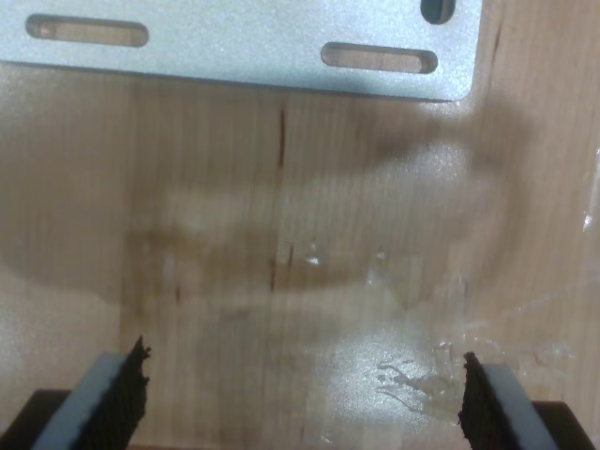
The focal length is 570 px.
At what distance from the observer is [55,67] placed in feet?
0.527

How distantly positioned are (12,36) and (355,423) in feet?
0.505

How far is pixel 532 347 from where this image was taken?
186 millimetres

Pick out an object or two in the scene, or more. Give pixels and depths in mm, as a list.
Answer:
- slotted metal plate [245, 42]: 158 mm

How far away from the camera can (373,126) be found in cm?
16.9

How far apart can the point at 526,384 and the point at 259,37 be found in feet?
0.452

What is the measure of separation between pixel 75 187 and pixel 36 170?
12mm

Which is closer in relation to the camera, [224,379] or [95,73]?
[95,73]

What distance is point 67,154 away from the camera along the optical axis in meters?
0.166

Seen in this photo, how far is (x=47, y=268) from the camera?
172 mm

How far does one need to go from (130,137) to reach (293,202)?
5.1cm

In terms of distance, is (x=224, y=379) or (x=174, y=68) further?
(x=224, y=379)

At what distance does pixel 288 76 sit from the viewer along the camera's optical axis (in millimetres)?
161

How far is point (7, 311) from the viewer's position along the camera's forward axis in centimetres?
17.4

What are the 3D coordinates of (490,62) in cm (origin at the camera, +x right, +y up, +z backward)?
(5.4, 4.7, -16.8)

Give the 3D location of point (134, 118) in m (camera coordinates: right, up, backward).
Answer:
(-0.050, 0.030, -0.165)

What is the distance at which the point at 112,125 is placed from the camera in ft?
0.543
